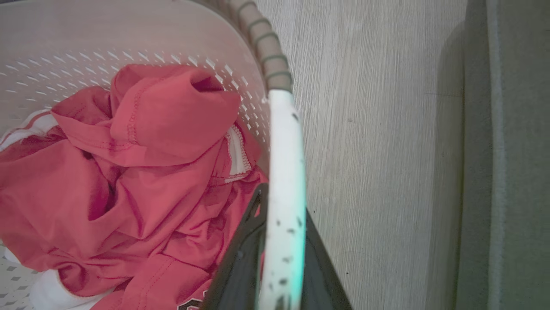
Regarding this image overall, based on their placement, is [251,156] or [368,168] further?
[368,168]

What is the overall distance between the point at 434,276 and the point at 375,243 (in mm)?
84

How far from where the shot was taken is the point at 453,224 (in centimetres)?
27.8

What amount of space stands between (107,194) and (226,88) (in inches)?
5.30

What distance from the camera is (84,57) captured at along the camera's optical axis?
0.525 ft

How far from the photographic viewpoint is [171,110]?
128mm

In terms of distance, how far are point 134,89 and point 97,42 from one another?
0.063 m

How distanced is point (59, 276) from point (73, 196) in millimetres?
73

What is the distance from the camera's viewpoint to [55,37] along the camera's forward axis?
14.2 centimetres

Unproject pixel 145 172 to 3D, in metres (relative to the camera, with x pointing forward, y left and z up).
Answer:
(0.169, 0.103, -0.014)

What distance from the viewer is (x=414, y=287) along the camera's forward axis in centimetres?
27.1

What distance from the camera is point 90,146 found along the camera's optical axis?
0.168 metres

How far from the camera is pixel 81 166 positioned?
0.173 m

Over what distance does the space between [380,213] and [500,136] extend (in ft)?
0.565

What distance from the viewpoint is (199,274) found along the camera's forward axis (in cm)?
17.4

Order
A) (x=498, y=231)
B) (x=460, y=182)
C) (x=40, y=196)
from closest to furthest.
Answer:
1. (x=498, y=231)
2. (x=40, y=196)
3. (x=460, y=182)

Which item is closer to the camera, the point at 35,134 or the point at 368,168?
the point at 35,134

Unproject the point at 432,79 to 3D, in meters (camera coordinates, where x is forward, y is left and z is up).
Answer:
(0.303, -0.229, 0.108)

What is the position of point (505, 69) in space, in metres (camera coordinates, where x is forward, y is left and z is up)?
(0.143, -0.163, 0.060)

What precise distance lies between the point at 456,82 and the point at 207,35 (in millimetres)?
351

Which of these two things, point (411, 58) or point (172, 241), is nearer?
point (172, 241)

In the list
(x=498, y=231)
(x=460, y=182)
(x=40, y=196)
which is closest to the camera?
(x=498, y=231)

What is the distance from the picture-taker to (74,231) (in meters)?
0.162
